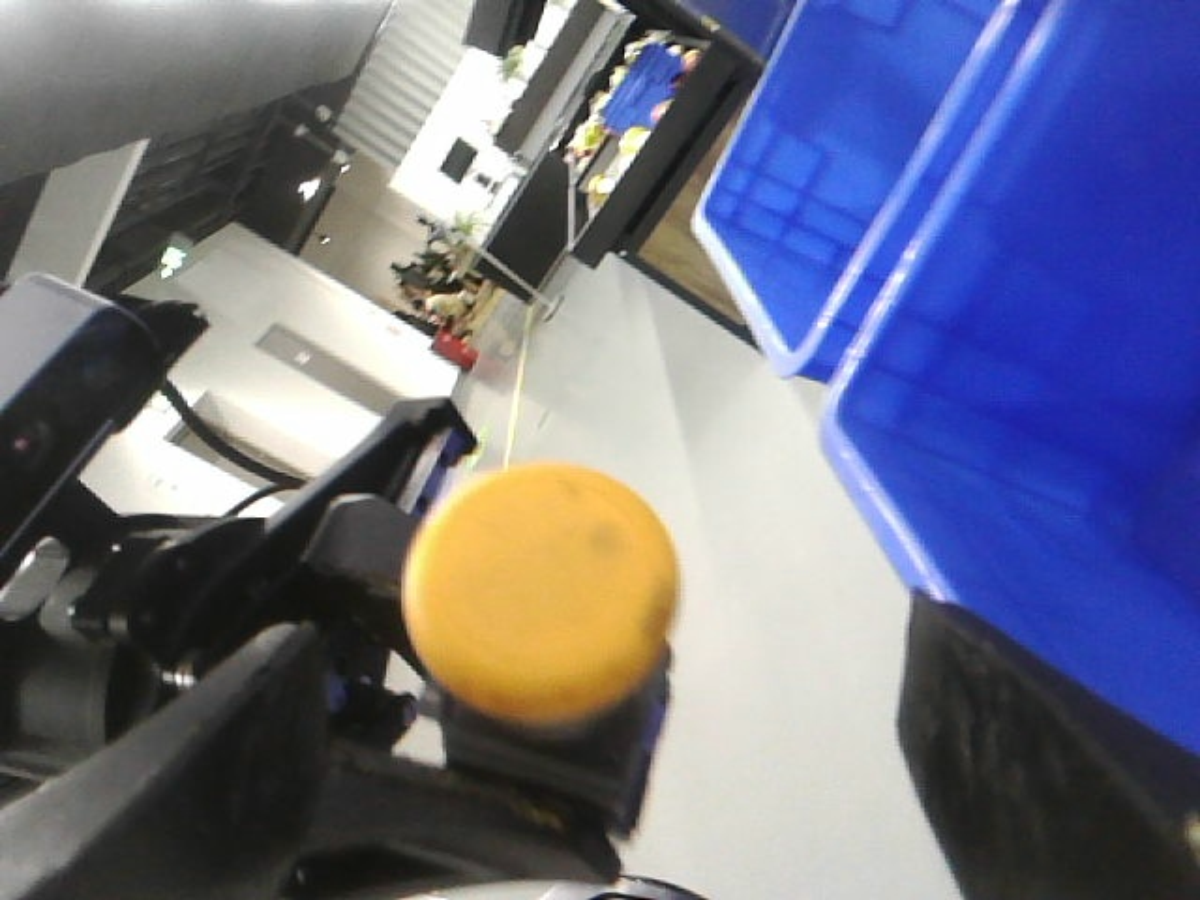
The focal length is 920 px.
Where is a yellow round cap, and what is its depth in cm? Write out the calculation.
Location: (544, 572)
Endpoints: (409, 560), (667, 625)
Size in the image = √((667 − 409)² + (625 − 560)²) = 266 px
Real size ≈ 3.6 cm
Depth = focal length × real size / size in the image = 920 × 3.6 / 266 = 12.5 cm
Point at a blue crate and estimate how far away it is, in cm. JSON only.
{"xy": [872, 94], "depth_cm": 81.3}
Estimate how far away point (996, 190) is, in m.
0.386
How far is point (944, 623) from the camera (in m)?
0.105
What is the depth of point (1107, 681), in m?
0.284
